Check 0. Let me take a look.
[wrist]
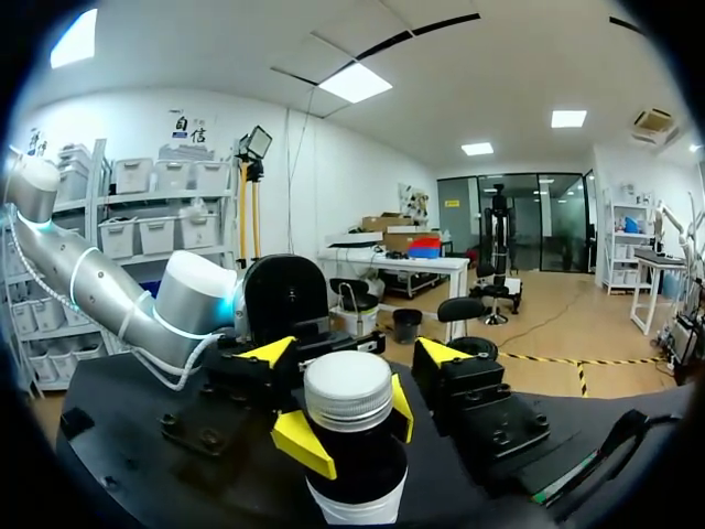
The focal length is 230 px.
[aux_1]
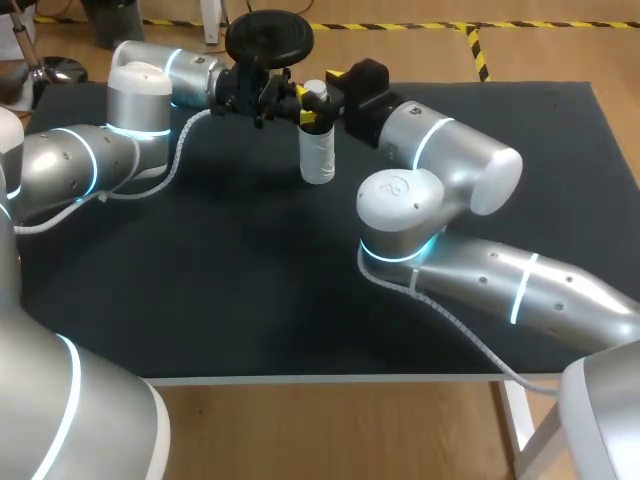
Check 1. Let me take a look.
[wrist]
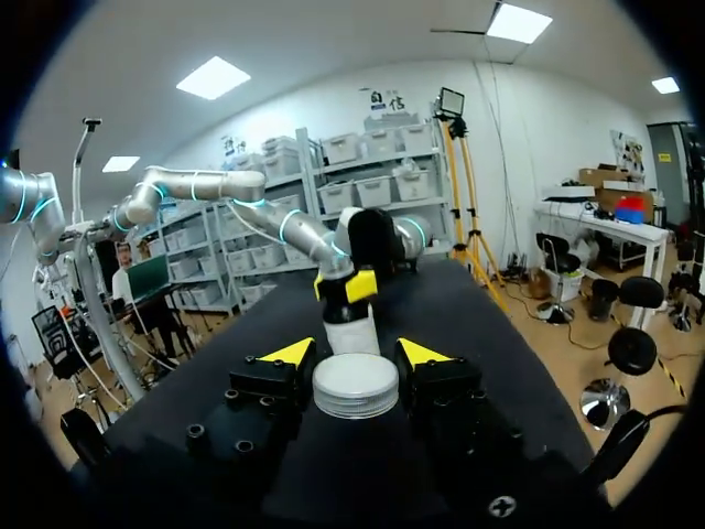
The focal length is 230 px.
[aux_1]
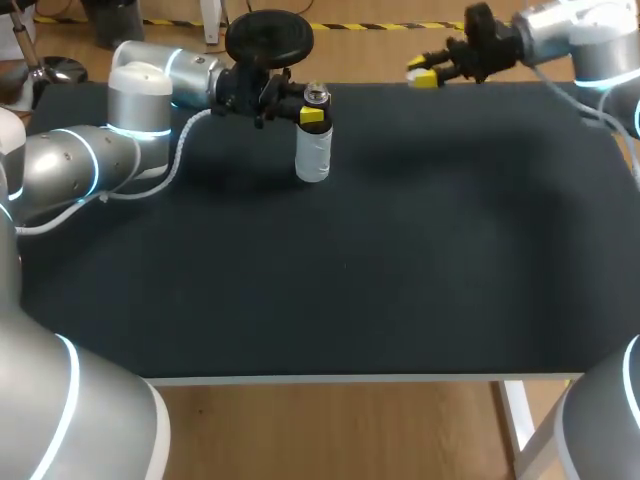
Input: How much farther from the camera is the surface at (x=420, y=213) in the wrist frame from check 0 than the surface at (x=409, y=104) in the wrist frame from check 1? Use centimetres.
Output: 242
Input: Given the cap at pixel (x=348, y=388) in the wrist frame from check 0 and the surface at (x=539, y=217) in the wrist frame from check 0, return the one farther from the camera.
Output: surface at (x=539, y=217) in the wrist frame from check 0
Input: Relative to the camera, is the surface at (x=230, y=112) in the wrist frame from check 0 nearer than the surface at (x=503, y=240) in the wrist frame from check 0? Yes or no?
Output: yes
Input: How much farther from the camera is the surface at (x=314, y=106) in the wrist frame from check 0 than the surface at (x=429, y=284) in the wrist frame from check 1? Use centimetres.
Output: 163
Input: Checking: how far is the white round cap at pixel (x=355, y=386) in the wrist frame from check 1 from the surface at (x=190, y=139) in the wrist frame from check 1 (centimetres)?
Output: 409
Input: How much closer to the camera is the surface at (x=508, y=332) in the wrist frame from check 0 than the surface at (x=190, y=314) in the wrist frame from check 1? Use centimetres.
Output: 73
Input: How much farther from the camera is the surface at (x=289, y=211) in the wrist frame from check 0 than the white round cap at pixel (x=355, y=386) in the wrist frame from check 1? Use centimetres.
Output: 229
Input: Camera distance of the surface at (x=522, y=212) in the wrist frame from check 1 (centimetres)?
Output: 201
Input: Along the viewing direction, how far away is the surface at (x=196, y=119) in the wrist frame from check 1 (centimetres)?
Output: 225
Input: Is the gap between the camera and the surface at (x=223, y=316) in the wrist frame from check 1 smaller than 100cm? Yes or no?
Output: no
